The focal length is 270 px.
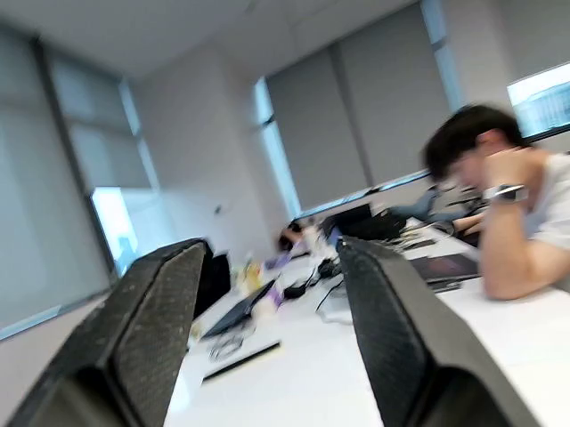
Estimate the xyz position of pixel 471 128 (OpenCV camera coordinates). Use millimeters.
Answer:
(493, -260, 700)

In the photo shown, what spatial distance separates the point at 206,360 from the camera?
0.73 metres

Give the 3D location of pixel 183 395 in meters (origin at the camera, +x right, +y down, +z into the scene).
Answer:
(-0.219, 0.375, 0.609)

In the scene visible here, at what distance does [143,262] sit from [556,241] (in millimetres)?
677

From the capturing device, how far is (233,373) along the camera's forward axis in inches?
24.76

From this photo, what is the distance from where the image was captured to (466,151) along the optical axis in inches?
27.99

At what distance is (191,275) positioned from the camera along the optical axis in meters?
0.09

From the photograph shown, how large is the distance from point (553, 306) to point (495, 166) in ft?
0.91

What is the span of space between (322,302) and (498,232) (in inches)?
19.46

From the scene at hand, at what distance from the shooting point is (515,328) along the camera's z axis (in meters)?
0.43

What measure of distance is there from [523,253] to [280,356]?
0.53 m

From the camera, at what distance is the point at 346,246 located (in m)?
0.09

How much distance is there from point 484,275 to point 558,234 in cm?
14.2

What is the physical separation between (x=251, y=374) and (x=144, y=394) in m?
0.61

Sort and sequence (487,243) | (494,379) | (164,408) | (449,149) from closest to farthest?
(494,379), (164,408), (487,243), (449,149)

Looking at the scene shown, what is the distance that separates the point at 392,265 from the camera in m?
0.07

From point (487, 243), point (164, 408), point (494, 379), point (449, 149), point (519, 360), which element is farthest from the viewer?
point (449, 149)

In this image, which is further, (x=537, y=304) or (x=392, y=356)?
(x=537, y=304)

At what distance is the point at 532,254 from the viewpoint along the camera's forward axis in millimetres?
491

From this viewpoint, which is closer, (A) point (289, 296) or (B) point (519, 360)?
(B) point (519, 360)

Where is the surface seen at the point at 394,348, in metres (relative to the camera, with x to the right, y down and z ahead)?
(0.027, 0.029, 0.065)

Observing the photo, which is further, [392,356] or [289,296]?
[289,296]

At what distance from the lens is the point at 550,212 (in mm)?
520
